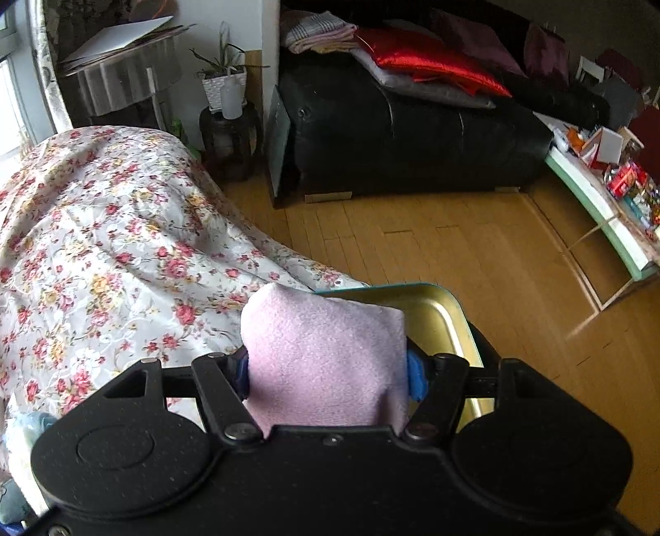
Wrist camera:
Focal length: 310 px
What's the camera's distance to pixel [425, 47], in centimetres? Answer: 67.9 cm
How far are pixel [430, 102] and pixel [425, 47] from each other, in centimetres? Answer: 17.8 cm
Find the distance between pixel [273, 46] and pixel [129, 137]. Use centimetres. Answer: 56.1 cm
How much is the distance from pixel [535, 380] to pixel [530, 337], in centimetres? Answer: 81.4 cm
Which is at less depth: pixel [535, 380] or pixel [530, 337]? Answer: Pixel [535, 380]
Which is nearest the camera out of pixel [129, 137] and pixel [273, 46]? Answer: Pixel [129, 137]
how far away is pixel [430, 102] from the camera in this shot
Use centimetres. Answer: 72.9 cm
